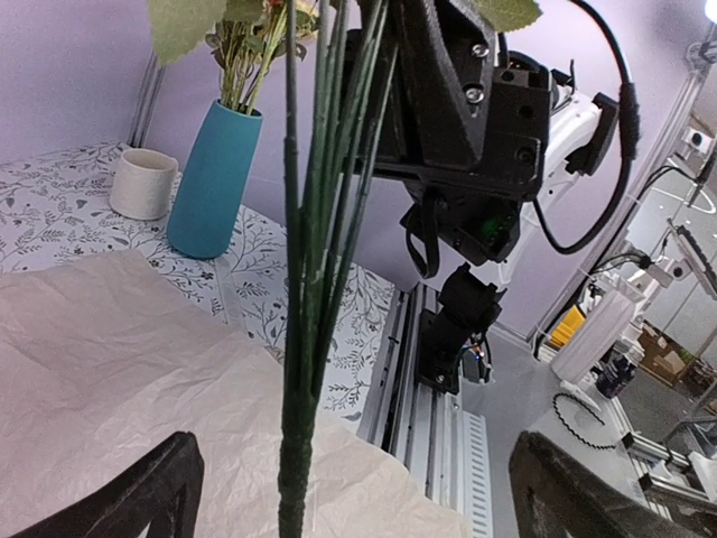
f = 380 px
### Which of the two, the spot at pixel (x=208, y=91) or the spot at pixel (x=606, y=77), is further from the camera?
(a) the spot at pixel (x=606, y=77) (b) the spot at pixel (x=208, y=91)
b

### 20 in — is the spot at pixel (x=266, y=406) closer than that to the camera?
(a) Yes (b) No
a

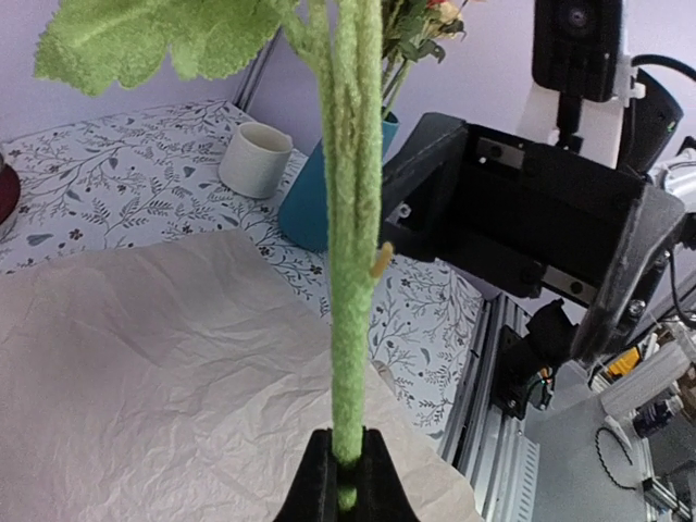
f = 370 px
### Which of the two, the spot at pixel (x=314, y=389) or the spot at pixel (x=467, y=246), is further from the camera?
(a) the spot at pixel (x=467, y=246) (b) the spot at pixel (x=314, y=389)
b

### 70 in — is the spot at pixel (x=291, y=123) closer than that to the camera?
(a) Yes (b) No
a

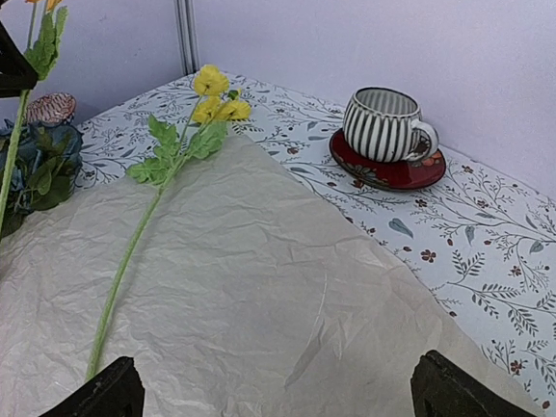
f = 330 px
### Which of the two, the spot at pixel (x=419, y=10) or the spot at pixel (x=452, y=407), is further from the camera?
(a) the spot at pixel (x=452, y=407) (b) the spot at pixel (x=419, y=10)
b

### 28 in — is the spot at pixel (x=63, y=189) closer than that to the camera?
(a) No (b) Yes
b

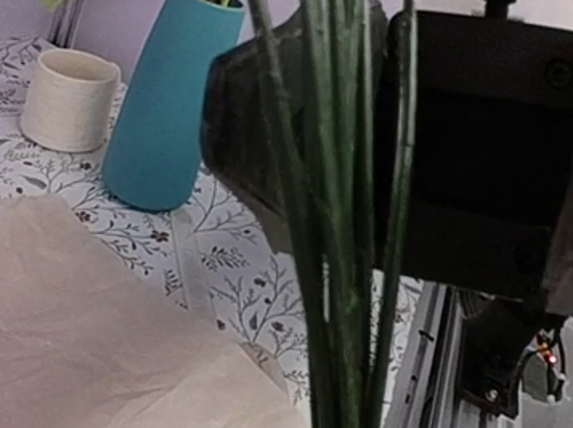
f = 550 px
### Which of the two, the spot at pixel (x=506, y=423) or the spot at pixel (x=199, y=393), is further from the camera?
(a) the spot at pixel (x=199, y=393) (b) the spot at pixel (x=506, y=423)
b

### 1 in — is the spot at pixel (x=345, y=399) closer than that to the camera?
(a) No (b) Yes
a

